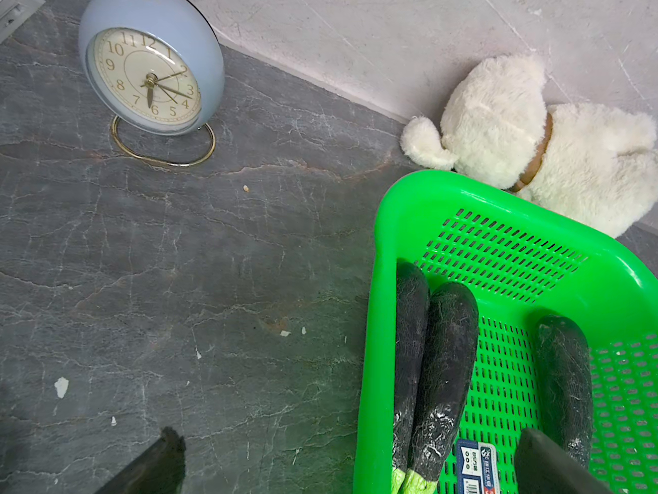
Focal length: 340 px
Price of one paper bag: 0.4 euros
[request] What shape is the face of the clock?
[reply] Round
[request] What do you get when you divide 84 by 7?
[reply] Dividing 84 by 7 gives 12.
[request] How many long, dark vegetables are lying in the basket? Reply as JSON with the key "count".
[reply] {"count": 3}
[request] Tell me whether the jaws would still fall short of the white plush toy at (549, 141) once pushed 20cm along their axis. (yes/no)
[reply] yes
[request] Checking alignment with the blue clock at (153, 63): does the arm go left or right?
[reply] left
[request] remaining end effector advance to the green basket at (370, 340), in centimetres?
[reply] 7.2
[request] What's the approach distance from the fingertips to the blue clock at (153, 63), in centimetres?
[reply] 19.5
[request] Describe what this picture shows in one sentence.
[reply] A clock, a fluffy white plush toy and a green plastic basket holding dark, wrapped vegetables sit on a grey, veined surface.
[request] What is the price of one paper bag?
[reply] 0.4 euros
